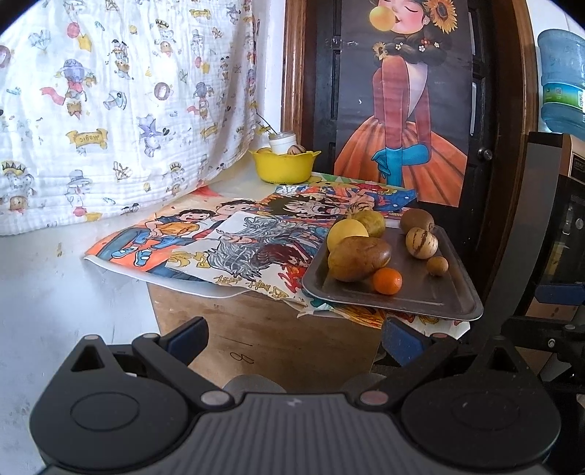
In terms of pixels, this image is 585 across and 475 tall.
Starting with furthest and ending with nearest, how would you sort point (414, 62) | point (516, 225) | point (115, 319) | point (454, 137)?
point (454, 137) → point (414, 62) → point (516, 225) → point (115, 319)

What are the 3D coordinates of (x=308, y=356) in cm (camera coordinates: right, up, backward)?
(2.3, -17.9, -44.5)

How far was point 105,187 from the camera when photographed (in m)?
0.319

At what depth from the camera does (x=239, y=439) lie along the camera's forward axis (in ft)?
0.142

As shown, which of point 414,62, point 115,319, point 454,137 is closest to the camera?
point 115,319

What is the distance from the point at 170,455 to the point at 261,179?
84.9 centimetres

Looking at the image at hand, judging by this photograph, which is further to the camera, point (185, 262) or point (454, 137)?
point (454, 137)

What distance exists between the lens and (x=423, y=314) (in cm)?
23.2

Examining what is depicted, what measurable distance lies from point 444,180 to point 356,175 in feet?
1.321

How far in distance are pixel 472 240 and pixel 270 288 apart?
1220 mm

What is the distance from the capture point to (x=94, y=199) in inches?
12.09

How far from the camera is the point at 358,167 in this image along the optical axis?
43.36 inches

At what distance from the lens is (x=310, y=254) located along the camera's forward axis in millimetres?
367

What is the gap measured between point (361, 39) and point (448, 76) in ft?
1.323

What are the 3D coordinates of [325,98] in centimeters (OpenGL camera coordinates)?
(12.8, 65.1, -100.4)

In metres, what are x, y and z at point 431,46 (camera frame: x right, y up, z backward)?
(0.585, 0.883, -0.789)

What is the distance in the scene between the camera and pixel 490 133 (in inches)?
34.99

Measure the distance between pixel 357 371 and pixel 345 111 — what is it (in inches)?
39.01

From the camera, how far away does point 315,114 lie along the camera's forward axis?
1.042m

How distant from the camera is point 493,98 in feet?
2.668

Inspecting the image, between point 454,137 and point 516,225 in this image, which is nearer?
point 516,225

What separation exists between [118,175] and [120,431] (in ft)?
1.324

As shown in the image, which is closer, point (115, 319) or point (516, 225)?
point (115, 319)
